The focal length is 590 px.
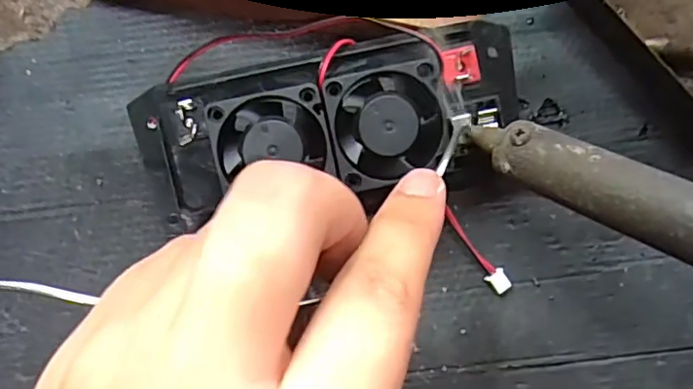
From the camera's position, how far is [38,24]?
20.0 cm

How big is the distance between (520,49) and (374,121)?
8.4cm

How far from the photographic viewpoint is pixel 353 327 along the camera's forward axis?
12.2cm

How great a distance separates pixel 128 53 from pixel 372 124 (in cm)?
11.7

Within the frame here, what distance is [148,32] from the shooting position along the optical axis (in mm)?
253

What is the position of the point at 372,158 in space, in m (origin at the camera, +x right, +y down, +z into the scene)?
(0.009, -0.013, 0.207)

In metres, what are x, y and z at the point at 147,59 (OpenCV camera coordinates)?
(-0.084, -0.057, 0.250)

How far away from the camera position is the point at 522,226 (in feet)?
0.77

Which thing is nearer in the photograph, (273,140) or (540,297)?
(273,140)

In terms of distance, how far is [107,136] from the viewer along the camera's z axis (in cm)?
24.4

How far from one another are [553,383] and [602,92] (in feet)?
0.39

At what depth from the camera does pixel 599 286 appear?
23.0 cm

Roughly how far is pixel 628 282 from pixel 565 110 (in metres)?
0.07

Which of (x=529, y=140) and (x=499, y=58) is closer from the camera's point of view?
(x=529, y=140)

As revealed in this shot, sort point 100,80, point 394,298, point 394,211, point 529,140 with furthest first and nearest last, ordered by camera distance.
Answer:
point 100,80 > point 529,140 > point 394,211 > point 394,298

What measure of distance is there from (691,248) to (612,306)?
0.281 feet

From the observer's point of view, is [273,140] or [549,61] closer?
[273,140]

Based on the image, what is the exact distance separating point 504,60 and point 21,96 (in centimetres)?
19.6

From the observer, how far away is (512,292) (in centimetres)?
23.0

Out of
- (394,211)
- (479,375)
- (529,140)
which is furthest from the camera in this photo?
(479,375)

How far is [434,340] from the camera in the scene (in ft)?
0.75

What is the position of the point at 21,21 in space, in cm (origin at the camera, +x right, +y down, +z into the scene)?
(-10.6, -5.7, 19.4)

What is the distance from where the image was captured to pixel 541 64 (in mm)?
248
